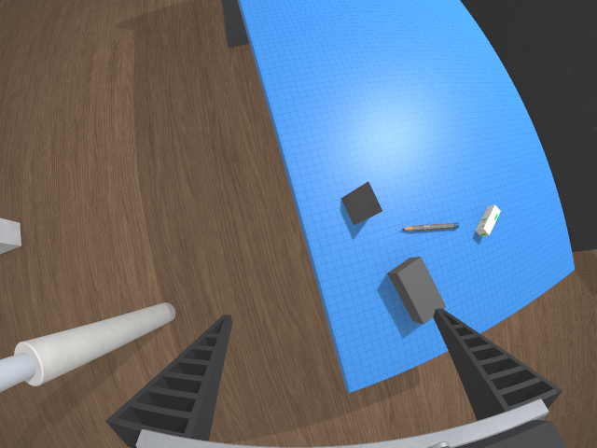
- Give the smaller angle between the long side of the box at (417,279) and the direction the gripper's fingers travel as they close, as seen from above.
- Around 60 deg
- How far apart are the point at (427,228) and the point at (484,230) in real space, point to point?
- Around 11.8 centimeters
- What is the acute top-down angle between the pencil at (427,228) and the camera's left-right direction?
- Around 4 deg
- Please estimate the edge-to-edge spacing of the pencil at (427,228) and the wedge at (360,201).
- Around 5.7 centimeters
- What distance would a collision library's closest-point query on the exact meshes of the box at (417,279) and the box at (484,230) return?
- Around 14.9 centimeters
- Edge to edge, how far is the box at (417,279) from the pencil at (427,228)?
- Around 4.3 centimeters
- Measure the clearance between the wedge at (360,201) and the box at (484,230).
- Around 21.6 centimeters
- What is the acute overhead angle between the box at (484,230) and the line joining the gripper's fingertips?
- Around 50 deg
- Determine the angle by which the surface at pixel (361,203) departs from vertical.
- Around 27 deg
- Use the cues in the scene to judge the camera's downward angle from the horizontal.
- Around 80 deg
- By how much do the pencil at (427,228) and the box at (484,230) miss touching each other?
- Around 4.5 centimeters
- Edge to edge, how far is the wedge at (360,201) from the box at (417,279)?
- Around 9.0 centimeters
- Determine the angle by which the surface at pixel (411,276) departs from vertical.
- Around 90 deg
